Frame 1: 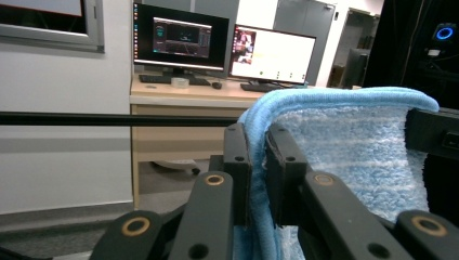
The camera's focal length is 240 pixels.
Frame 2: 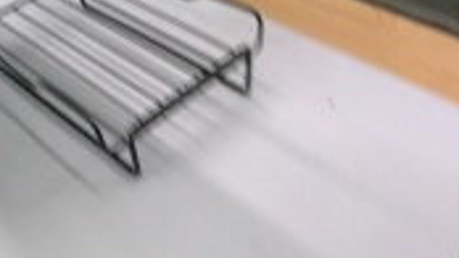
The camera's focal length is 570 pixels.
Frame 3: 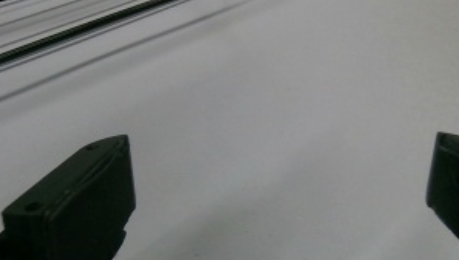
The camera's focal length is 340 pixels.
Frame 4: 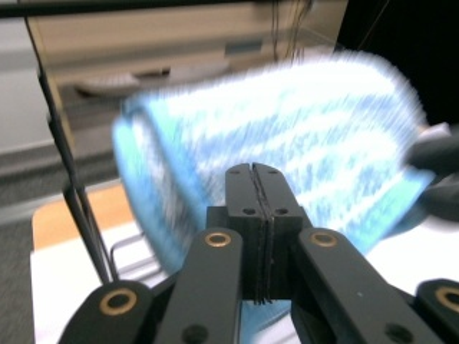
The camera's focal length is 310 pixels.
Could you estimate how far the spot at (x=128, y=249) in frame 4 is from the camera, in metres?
~0.384 metres.
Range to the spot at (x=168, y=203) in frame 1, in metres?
~1.493 metres.
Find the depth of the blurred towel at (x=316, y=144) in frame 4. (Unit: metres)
~0.132 metres.
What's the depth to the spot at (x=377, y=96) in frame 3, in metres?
~0.175 metres.
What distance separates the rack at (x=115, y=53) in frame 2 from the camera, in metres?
~0.454 metres.
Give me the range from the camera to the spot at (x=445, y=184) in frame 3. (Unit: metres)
~0.081 metres.
